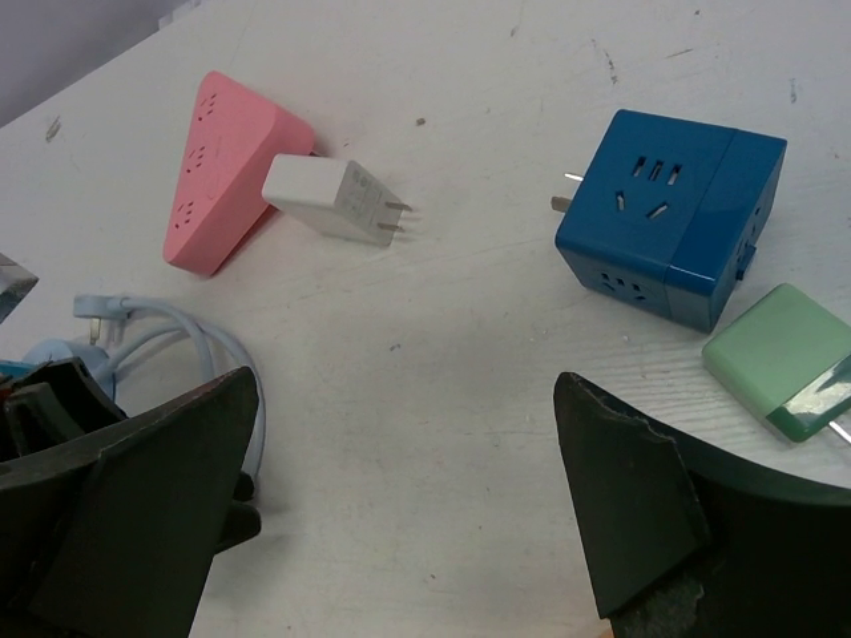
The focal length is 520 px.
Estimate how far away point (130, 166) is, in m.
0.464
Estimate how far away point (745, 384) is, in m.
0.185
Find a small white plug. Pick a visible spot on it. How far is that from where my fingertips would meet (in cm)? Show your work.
Where the fingertips would meet: at (403, 385), depth ≈ 14.9 cm
Small white plug: at (333, 200), depth ≈ 26.1 cm
Forward = object depth − fingertip depth = 26.1 − 14.9 = 11.2 cm
Right of the fingertips ≈ -4.0 cm
Down from the fingertips ≈ -8.0 cm
Straight-line distance = √(forward² + right² + down²) = √(11.2² + (-4.0)² + (-8.0)²) = 14.3 cm
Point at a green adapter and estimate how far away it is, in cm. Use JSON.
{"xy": [785, 359], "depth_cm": 17.9}
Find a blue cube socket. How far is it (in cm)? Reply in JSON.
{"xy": [672, 219], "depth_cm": 17.7}
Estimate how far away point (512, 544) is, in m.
0.233
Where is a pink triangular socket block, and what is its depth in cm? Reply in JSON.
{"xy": [220, 166], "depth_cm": 33.4}
